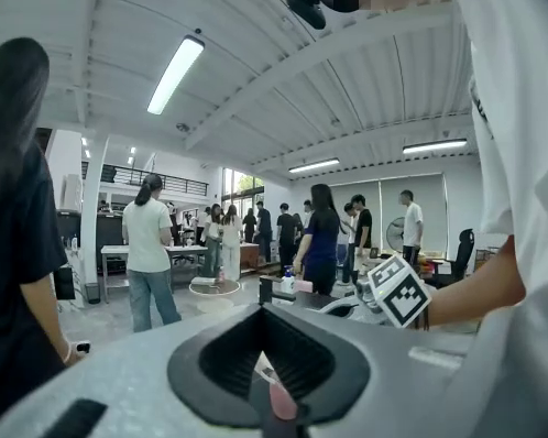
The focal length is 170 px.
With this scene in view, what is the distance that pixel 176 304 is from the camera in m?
1.981

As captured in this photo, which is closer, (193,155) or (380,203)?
(193,155)

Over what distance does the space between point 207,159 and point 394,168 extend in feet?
15.051

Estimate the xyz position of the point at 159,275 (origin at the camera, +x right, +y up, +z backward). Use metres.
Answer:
(-0.894, -0.445, -1.078)

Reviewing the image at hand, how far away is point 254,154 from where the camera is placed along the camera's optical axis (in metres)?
3.725

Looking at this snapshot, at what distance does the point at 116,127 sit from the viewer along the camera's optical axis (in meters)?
1.830

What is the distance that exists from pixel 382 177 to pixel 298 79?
11.577ft

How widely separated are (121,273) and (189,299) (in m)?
1.375

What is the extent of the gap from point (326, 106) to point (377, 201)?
10.462 ft

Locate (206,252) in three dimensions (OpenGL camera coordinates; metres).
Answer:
(-1.218, -0.608, -2.806)

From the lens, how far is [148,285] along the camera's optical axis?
1076 millimetres

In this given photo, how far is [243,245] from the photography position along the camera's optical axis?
144.36 inches

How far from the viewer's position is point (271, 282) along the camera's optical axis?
2.104 feet

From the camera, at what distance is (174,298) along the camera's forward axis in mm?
2141

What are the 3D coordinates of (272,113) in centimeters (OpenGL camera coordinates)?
(0.1, 160.3, -230.9)

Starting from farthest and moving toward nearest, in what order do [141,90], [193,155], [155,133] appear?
[193,155] > [155,133] > [141,90]

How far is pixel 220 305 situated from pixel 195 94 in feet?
8.697

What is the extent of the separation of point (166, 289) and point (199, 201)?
5.217 meters

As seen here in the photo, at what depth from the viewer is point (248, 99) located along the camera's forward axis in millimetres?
1749

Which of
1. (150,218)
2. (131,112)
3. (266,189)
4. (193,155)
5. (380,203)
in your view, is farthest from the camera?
(266,189)

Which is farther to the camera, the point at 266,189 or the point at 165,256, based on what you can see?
the point at 266,189

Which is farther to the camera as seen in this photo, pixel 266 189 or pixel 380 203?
pixel 266 189

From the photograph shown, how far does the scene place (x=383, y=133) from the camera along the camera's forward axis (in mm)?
2415
